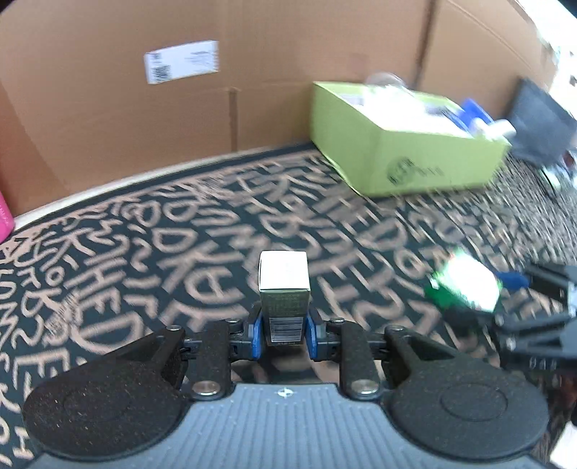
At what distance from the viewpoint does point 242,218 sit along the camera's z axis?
25.0 centimetres

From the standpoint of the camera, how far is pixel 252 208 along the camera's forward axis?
0.26 m

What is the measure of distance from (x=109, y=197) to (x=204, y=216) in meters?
0.14

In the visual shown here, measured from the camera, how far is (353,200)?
28.3 centimetres

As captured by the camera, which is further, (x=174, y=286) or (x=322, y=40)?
(x=322, y=40)

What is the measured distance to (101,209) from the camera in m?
0.25

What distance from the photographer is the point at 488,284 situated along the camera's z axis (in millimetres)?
165

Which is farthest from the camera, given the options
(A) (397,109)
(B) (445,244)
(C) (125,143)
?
(A) (397,109)

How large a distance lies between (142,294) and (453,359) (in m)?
0.20

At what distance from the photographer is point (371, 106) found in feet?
1.15

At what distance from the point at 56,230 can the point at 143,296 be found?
0.16m

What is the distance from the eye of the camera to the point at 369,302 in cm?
19.3

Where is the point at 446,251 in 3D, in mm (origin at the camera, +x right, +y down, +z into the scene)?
(164, 8, 237)

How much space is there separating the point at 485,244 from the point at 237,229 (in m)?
0.28

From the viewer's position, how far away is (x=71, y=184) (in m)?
0.26

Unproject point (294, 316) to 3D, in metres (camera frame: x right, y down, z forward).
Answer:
(0.004, 0.033, 0.121)

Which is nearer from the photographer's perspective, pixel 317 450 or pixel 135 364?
pixel 317 450

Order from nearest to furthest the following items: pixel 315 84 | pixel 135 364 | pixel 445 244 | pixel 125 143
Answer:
pixel 135 364 → pixel 445 244 → pixel 125 143 → pixel 315 84

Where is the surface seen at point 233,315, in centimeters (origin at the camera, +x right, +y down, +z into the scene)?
(-3.5, 5.0, 17.9)

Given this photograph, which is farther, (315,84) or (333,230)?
(315,84)

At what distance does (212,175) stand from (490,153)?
39.0cm

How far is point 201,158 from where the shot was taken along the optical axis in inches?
13.25

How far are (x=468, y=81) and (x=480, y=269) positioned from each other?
50.7 centimetres
